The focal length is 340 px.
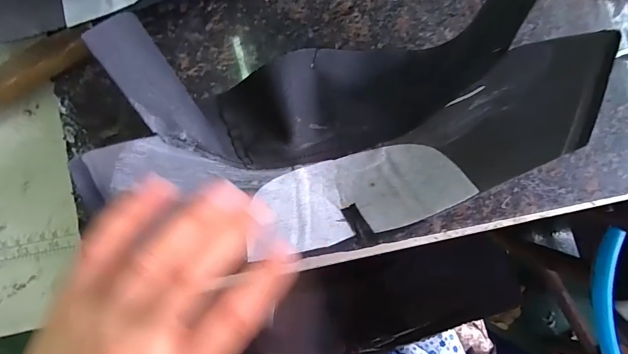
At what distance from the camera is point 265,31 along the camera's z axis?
0.26m

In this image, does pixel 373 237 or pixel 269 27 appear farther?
pixel 269 27

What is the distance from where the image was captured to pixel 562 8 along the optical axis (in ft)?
0.90

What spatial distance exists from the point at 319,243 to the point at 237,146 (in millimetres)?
90

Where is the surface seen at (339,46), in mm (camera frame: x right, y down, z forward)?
(19, -100, 263)

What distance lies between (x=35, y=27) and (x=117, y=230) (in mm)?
185

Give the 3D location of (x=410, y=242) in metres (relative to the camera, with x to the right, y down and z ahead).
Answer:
(0.078, 0.053, 0.282)

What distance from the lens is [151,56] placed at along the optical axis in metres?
0.20

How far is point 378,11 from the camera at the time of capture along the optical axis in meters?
0.27

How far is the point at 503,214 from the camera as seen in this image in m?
0.26

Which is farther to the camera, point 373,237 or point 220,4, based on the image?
point 220,4

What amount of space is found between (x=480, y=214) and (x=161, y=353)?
0.23 metres

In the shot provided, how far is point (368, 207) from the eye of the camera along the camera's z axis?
0.818ft

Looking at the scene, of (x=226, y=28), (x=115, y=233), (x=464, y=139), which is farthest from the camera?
(x=226, y=28)

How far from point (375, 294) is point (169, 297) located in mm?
273

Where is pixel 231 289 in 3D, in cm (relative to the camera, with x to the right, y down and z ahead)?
(-4.0, 5.4, 16.3)

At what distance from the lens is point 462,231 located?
0.933 feet

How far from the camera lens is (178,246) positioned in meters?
0.15

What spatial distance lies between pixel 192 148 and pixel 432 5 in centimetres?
21.1

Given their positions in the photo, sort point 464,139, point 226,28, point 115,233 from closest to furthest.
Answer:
point 115,233, point 464,139, point 226,28

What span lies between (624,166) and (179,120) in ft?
1.07

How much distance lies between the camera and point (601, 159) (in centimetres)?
27.0

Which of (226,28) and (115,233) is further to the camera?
(226,28)
